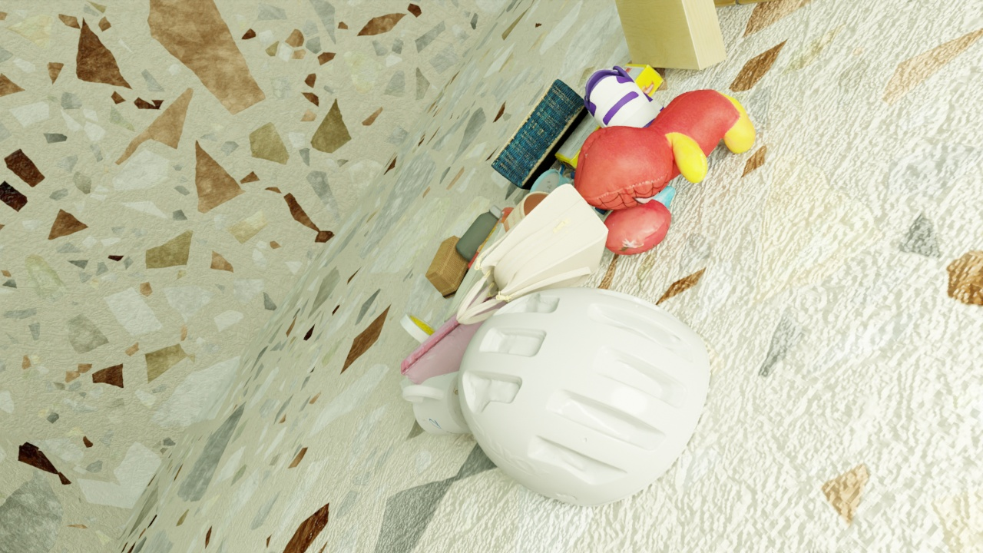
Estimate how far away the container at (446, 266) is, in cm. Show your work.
Edge pixels: (459, 238), (434, 287)
Physical size across the view: about 10.5 cm
Size in the image = sqrt((459 - 434)^2 + (287 - 238)^2) = 55 px
Focal length: about 700 px
Depth = focal length * physical size / size in the image = 700 * 10.5 / 55 = 133.6 cm
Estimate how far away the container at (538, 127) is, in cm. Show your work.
Edge pixels: (574, 90), (506, 179)
Physical size across the view: about 19.9 cm
Size in the image = sqrt((574 - 506)^2 + (179 - 90)^2) = 112 px
Depth = focal length * physical size / size in the image = 700 * 19.9 / 112 = 124.4 cm
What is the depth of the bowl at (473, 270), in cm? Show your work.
Edge pixels: (501, 223), (447, 318)
Physical size across the view: about 16.8 cm
Size in the image = sqrt((501 - 447)^2 + (318 - 223)^2) = 109 px
Depth = focal length * physical size / size in the image = 700 * 16.8 / 109 = 107.9 cm
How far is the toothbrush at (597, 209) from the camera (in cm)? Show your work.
Edge pixels: (570, 174), (606, 215)
Physical size across the view: about 8.6 cm
Size in the image = sqrt((606 - 570)^2 + (215 - 174)^2) = 55 px
Depth = focal length * physical size / size in the image = 700 * 8.6 / 55 = 109.5 cm
